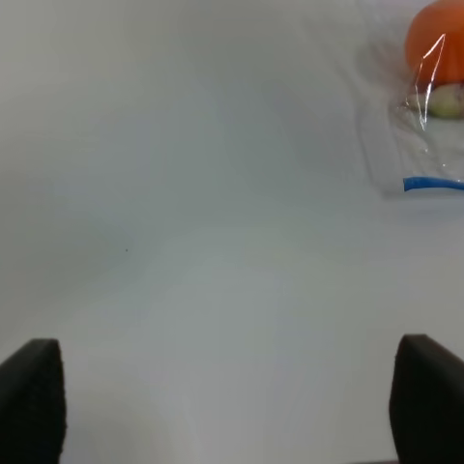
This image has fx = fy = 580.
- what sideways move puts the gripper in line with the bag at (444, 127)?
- 18.2 cm right
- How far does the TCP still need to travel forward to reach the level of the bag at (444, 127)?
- approximately 37.0 cm
